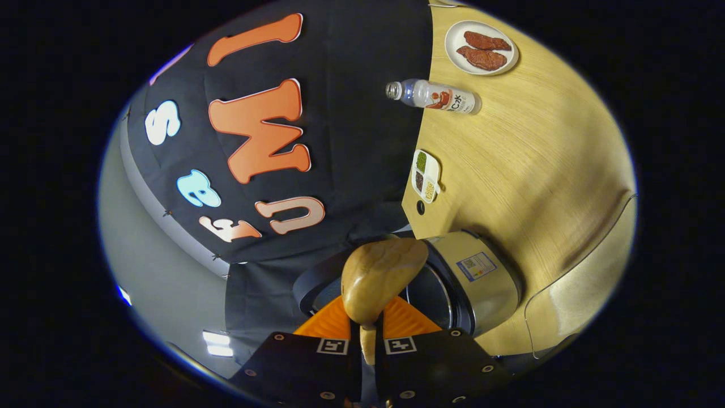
Which one's further back, point (294, 185) or the bottle at pixel (436, 97)?
point (294, 185)

Is point (284, 270) nearer to the point the photo was taken from than the rice cooker at pixel (481, 283)?
no

camera to point (282, 175) distance pls
Answer in centimeters.
60.2 cm

